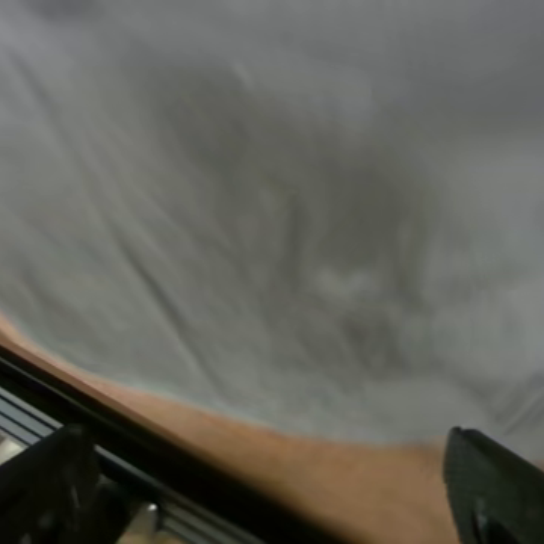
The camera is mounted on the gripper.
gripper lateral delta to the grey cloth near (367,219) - Right: 2.4 centimeters.
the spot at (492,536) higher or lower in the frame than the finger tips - Lower.
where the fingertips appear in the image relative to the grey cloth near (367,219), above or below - Below.
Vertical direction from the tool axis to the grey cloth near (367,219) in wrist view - Up.
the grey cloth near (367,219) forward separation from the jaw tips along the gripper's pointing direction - 4.3 centimeters.
